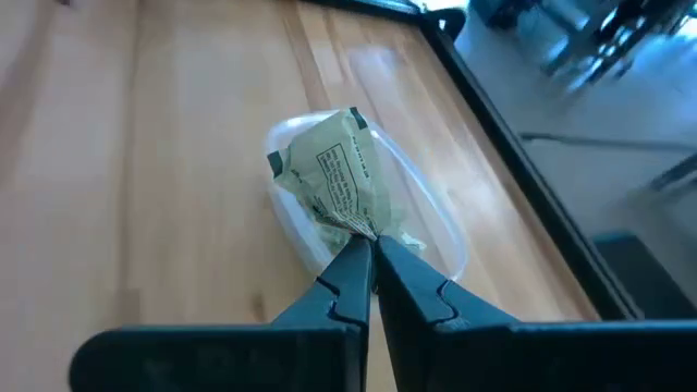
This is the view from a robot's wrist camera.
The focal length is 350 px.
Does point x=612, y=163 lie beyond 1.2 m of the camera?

Yes.

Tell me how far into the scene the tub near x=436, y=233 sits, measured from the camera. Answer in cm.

28.6 cm.

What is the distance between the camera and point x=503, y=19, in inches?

116.5 in.

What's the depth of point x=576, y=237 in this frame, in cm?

31.8 cm.

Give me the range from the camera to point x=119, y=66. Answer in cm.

27.7 cm.

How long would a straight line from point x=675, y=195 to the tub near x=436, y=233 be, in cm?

292.0 cm.

